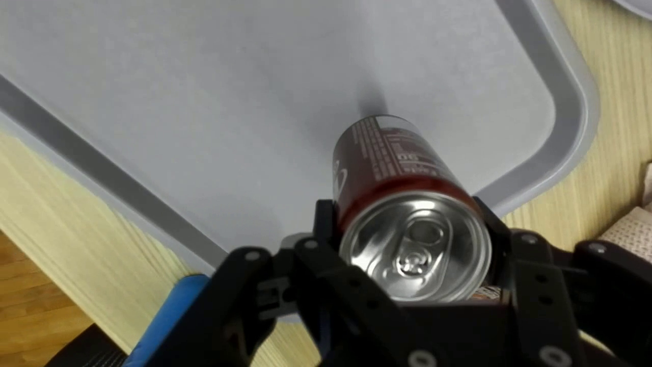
Compute the depth of the spot at pixel column 482, row 132 in camera coordinates. [metres] Leave out the unit. -> 0.260
The spot at pixel column 154, row 77 — depth, in metres? Leave out the unit. -> 0.243
depth of the spot at pixel column 180, row 181
[metres] Leave out the unit. -> 0.280
Can you tell me whether the spot at pixel column 19, row 65 or the spot at pixel column 552, row 188 is closer to the camera? -> spot at pixel column 19, row 65
How far is the spot at pixel column 469, row 184 from where the picture was taken, in metres? Leave out the unit. -> 0.280
camera to the spot at pixel column 266, row 216 distance pls
[metres] Leave out the unit. -> 0.295
